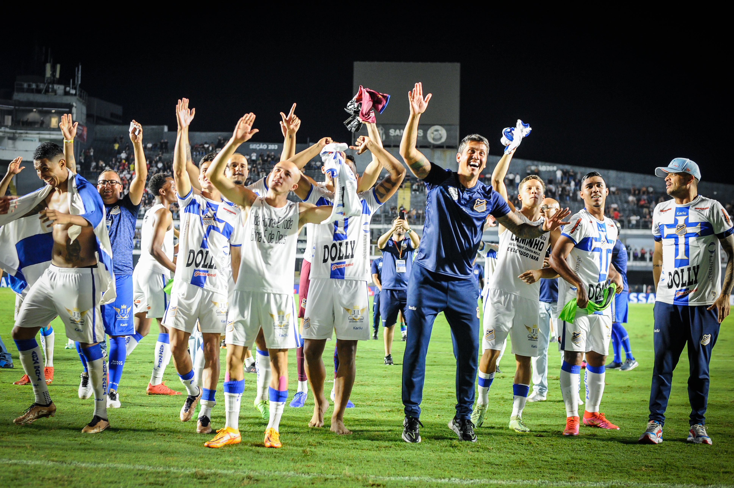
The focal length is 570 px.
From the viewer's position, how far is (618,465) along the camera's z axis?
4504 millimetres

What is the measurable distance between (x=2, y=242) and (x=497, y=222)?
522 cm

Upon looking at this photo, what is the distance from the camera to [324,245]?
5.55 meters

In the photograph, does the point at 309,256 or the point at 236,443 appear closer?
the point at 236,443

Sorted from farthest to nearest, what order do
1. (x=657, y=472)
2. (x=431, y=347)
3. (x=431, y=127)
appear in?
(x=431, y=127), (x=431, y=347), (x=657, y=472)

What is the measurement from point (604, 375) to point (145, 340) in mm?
9313

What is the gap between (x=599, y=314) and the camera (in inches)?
228

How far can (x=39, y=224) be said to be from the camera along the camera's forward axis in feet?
18.2

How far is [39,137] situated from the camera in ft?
152

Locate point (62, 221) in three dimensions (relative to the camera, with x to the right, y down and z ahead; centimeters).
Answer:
(-251, -19, 471)

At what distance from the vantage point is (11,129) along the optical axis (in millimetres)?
45969

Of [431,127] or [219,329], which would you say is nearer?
[219,329]

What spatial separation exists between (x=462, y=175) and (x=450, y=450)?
2464 mm

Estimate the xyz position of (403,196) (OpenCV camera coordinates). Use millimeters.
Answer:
(2767, -3569, 42781)

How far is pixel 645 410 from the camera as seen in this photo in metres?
6.73

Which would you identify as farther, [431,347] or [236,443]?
[431,347]

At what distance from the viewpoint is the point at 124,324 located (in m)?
6.36

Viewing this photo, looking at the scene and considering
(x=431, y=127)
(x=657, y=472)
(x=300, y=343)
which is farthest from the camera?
(x=431, y=127)

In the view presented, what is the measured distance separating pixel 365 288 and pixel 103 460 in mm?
2557

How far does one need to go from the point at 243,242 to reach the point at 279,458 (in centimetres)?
179

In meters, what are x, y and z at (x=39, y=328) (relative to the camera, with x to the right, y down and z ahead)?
(-2.98, 0.77, 5.20)

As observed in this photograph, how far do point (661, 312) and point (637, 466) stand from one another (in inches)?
65.4

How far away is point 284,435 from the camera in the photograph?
5113 millimetres
